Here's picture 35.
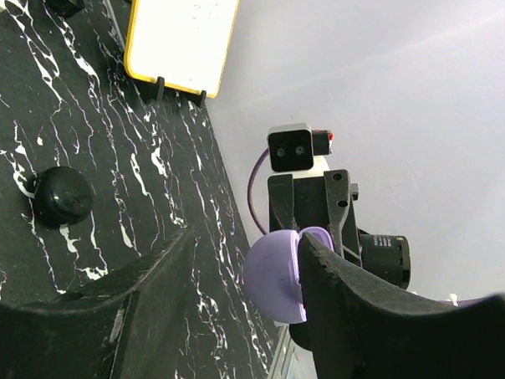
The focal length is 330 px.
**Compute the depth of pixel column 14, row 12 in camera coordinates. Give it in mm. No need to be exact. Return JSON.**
{"estimate_mm": 284}

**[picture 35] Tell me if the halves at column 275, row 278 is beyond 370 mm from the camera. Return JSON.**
{"estimate": false}

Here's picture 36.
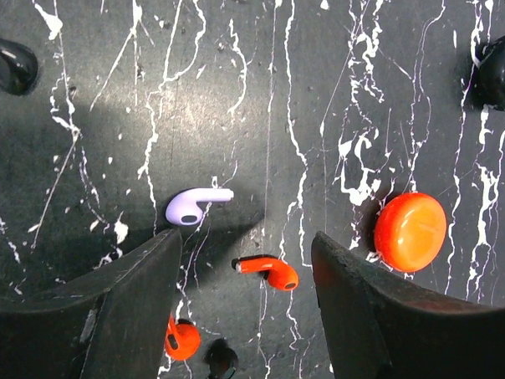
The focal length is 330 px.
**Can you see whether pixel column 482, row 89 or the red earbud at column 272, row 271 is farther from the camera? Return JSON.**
{"estimate": "pixel column 482, row 89"}

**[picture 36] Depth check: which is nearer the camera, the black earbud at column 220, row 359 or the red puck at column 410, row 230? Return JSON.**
{"estimate": "black earbud"}

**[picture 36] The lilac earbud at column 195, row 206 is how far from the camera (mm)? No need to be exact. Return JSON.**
{"estimate_mm": 150}

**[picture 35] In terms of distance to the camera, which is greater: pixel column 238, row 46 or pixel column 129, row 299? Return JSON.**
{"estimate": "pixel column 238, row 46"}

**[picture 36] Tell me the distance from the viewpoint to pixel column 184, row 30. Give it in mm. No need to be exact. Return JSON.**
{"estimate_mm": 139}

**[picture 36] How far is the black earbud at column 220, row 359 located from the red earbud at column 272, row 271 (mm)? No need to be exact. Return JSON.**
{"estimate_mm": 51}

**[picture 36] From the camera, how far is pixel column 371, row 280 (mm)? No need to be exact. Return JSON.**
{"estimate_mm": 88}

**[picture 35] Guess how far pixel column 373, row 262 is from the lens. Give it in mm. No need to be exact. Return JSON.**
{"estimate_mm": 326}

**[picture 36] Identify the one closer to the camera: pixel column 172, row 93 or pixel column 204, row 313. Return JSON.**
{"estimate": "pixel column 172, row 93"}

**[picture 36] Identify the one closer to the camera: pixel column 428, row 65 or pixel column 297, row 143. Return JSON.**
{"estimate": "pixel column 297, row 143"}

